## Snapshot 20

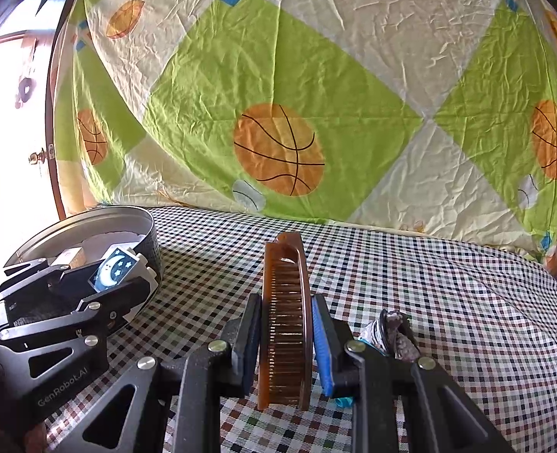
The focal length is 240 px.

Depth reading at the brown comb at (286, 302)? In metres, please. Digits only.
0.113
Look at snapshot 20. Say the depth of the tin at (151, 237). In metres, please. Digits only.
0.242
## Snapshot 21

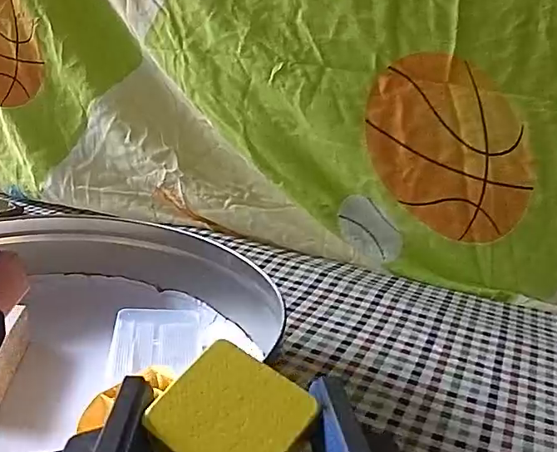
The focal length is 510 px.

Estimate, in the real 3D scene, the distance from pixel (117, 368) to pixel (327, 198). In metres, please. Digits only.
0.284
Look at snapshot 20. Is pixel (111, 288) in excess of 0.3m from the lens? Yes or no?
No.
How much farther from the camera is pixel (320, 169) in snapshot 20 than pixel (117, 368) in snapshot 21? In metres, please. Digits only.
0.120
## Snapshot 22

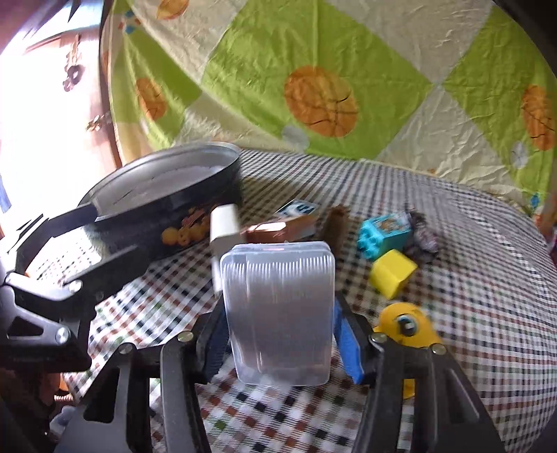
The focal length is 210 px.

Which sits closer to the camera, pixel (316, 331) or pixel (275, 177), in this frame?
pixel (316, 331)
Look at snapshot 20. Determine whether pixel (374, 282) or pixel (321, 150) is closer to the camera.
pixel (374, 282)
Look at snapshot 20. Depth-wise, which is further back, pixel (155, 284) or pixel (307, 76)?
pixel (307, 76)
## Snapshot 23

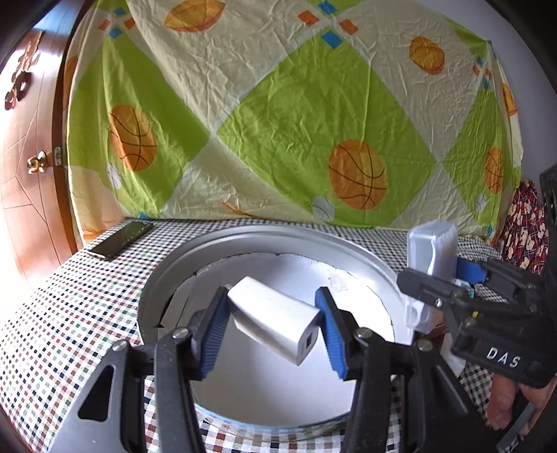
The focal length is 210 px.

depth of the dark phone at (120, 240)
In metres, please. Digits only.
0.350
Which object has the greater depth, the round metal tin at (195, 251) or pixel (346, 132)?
pixel (346, 132)
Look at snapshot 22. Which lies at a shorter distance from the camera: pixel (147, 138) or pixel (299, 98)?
pixel (299, 98)
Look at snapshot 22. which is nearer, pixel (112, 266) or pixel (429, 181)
pixel (112, 266)
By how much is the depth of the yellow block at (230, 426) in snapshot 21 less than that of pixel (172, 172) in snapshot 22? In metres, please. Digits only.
0.282
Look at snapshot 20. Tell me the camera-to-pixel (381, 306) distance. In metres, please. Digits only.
0.227
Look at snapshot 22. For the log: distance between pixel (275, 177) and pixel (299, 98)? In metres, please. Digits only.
0.192
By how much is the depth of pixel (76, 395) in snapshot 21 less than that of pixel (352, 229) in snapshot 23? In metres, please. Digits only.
0.237
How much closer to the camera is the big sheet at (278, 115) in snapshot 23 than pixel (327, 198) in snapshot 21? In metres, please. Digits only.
0.118
